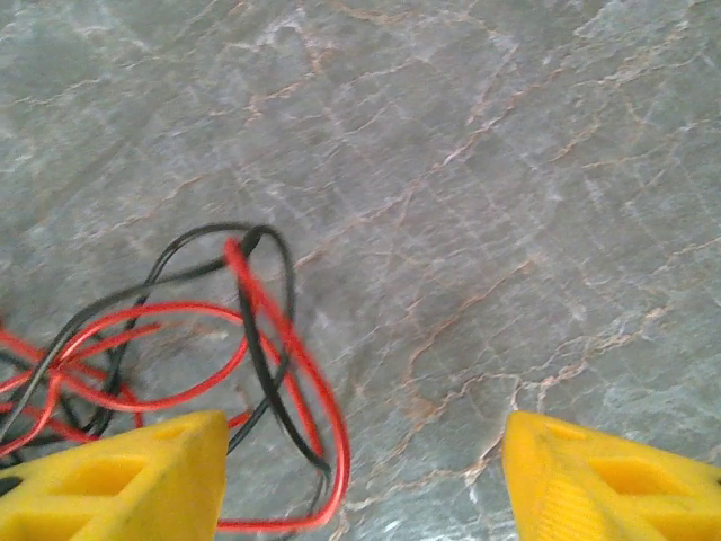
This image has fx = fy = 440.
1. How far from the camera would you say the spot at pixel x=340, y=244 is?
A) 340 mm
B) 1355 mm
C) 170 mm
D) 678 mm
C
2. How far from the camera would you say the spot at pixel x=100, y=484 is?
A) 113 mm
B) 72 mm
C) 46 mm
B
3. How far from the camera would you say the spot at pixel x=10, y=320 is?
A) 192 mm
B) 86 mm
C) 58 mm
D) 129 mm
A
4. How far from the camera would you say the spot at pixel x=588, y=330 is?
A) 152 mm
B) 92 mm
A
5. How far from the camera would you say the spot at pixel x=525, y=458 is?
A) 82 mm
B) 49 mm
A
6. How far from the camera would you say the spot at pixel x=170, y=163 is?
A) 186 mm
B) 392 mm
A
